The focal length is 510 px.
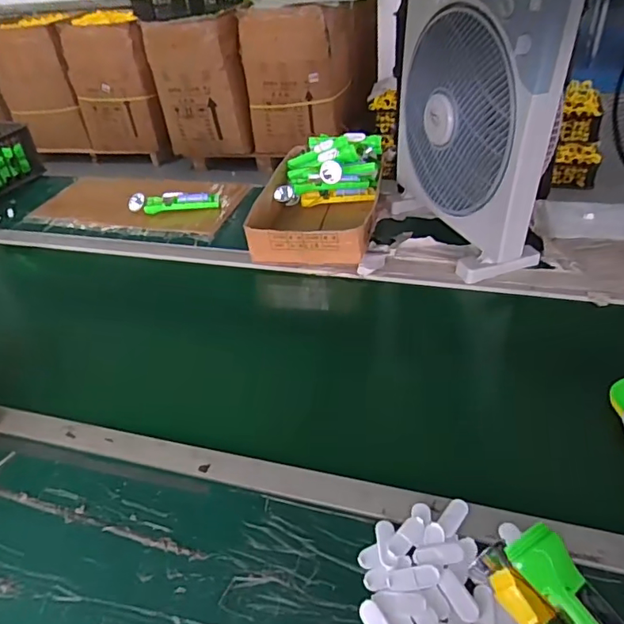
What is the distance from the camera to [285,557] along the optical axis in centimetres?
52.5

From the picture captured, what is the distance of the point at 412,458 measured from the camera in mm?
1207

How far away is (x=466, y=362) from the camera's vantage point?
1.10m

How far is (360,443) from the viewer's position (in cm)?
133.5

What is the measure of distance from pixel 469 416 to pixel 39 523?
817 mm

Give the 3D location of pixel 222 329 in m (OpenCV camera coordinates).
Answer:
(-0.269, 0.051, 1.543)

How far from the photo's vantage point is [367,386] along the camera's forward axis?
1339mm

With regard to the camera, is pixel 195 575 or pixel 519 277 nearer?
pixel 195 575

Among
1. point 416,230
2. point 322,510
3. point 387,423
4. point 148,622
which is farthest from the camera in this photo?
point 387,423

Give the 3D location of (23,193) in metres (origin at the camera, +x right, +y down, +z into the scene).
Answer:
(-0.741, -0.304, 1.313)

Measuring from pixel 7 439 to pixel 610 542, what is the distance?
2.374 ft

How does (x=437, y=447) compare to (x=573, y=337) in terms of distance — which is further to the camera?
(x=437, y=447)

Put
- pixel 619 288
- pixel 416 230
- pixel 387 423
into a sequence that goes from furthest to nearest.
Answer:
pixel 387 423 > pixel 416 230 > pixel 619 288

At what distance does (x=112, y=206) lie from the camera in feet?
3.93

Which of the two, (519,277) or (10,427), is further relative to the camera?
(519,277)

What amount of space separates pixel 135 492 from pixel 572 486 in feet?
2.25

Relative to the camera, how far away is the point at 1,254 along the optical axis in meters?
1.26

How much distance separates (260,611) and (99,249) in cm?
86.0

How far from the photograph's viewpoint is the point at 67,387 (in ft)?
5.28

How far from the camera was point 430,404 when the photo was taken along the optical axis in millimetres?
1178

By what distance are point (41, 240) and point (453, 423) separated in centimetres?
99.5

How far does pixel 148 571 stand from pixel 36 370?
1260 mm

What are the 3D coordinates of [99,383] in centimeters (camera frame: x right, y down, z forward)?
(-67.2, 22.7, 161.8)
